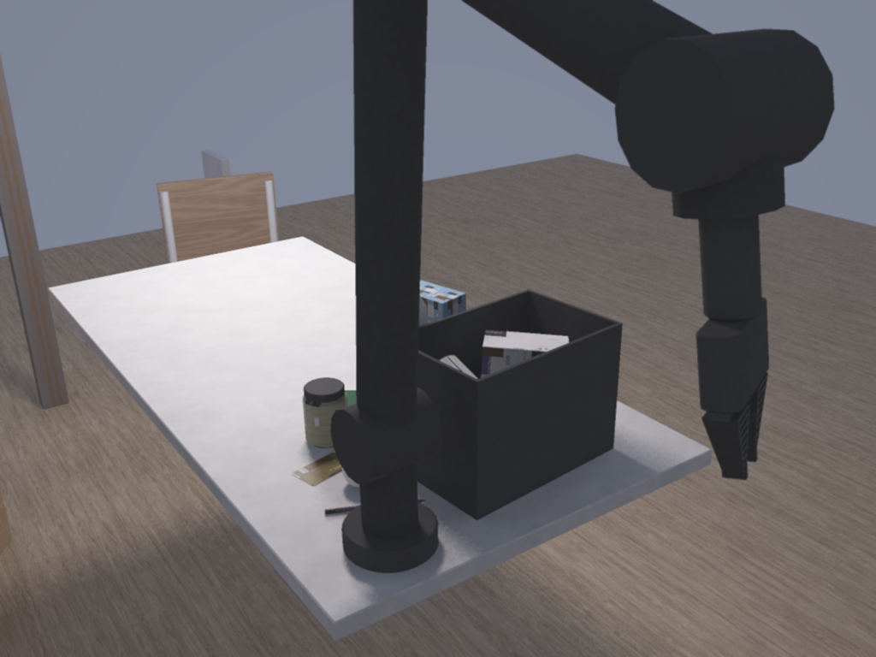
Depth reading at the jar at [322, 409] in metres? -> 1.43 meters
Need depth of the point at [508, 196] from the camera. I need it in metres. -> 6.28 meters
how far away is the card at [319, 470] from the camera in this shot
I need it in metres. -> 1.41 meters
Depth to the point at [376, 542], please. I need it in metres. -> 1.18 meters
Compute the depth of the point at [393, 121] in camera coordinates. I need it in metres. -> 0.94 meters
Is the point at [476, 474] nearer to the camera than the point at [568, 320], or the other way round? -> the point at [476, 474]
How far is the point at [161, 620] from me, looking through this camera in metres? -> 2.36 meters
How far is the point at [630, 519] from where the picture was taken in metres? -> 2.74 meters
